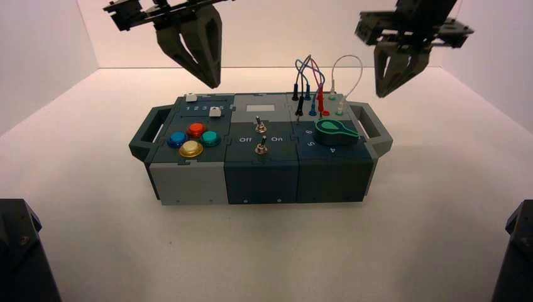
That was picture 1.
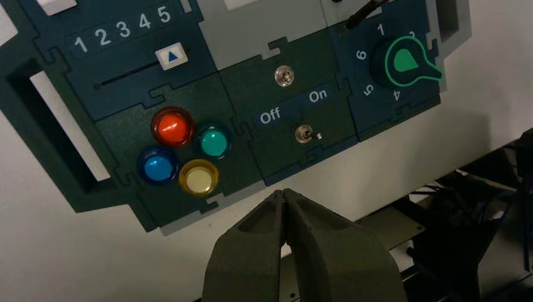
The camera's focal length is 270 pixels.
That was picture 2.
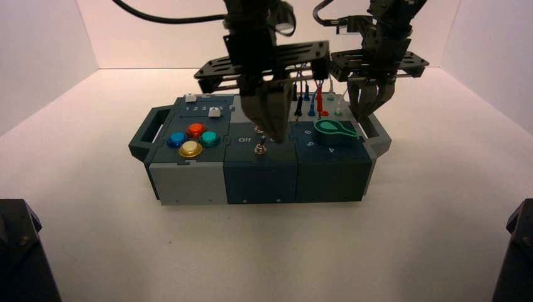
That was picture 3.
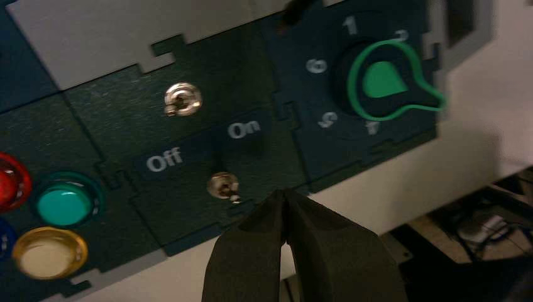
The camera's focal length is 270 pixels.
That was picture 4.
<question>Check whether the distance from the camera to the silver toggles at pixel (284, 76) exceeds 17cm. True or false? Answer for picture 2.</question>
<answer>True.</answer>
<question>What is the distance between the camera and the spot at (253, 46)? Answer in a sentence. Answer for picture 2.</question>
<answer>The range from the camera to the spot at (253, 46) is 21.6cm.</answer>
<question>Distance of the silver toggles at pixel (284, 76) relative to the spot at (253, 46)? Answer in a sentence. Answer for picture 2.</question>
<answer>A straight line from the spot at (253, 46) to the silver toggles at pixel (284, 76) would be 3.5cm long.</answer>
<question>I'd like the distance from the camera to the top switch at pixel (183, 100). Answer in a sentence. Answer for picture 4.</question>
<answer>The top switch at pixel (183, 100) is at a depth of 14.0cm.</answer>
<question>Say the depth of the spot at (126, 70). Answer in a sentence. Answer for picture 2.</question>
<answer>The estimated depth of the spot at (126, 70) from the camera is 19.7cm.</answer>
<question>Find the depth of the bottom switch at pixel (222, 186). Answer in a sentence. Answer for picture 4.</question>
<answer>The camera sees the bottom switch at pixel (222, 186) at a depth of 15.9cm.</answer>
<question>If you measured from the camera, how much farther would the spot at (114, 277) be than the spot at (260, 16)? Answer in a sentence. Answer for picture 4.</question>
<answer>Taking the spot at (260, 16) as the reference, the spot at (114, 277) is farther away by 2.8cm.</answer>
